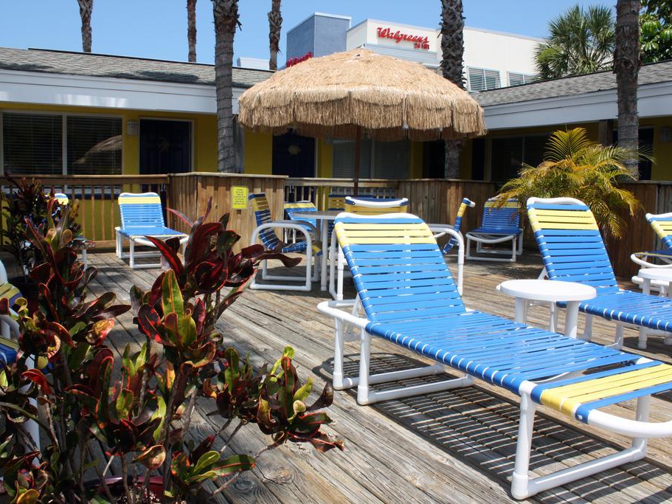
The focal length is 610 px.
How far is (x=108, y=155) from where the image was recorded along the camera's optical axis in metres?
12.0

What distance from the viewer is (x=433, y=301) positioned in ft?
12.2

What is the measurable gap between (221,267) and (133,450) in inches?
17.0

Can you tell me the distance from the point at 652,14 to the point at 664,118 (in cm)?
1248

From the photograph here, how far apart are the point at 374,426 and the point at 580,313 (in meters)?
3.66

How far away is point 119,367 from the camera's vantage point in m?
3.71

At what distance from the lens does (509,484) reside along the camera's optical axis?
8.35 ft

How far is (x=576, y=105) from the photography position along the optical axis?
37.1ft

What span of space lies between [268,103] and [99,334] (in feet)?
18.3

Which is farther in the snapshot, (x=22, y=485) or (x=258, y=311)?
(x=258, y=311)

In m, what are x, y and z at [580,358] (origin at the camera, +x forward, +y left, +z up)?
(2.84, -1.12, -0.49)

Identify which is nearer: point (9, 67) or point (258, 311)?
point (258, 311)

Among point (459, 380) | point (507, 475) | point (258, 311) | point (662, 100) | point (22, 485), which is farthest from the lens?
point (662, 100)

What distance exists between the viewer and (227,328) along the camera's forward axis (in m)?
4.96

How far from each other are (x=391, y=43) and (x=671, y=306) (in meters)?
26.3

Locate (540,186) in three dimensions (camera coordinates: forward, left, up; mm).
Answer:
(8009, -2642, 849)

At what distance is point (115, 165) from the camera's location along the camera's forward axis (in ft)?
39.9

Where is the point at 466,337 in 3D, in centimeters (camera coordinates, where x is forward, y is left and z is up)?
(311, -66, -43)

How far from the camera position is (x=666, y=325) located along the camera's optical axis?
350 cm

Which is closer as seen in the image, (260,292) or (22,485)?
(22,485)

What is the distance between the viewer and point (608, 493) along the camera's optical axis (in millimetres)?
2516

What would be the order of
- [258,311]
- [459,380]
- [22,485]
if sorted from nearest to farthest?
[22,485] < [459,380] < [258,311]

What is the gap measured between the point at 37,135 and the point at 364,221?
9690 mm
